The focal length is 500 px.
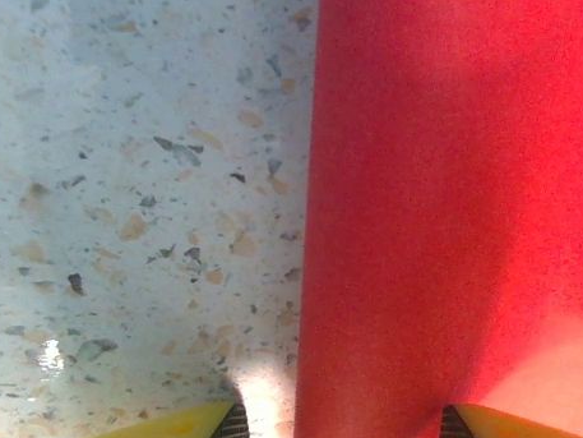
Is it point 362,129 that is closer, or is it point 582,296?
point 362,129

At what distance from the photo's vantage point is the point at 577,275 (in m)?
0.093

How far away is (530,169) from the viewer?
0.270 feet

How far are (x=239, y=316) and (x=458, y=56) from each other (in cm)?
5.4

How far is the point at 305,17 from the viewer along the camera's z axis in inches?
2.74

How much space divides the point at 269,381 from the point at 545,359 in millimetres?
58

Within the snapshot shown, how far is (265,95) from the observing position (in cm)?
7.2

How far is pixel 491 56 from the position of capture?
7.4 cm

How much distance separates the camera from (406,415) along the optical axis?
0.095 m

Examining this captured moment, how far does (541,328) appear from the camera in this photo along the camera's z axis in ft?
0.314

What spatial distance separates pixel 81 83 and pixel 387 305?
0.058m

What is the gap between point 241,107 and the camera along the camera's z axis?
0.073m

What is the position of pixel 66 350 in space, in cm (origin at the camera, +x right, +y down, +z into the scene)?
(-3.6, 2.1, 8.1)

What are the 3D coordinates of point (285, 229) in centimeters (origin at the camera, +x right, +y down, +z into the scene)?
(-0.1, 0.2, 8.0)

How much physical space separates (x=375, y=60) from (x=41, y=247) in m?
0.055

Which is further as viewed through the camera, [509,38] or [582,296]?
[582,296]

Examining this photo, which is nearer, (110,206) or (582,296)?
(110,206)

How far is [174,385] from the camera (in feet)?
0.285

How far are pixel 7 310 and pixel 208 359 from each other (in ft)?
0.103

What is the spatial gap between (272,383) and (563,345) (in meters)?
0.061

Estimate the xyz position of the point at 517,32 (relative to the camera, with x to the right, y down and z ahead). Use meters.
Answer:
(0.034, -0.028, 0.074)
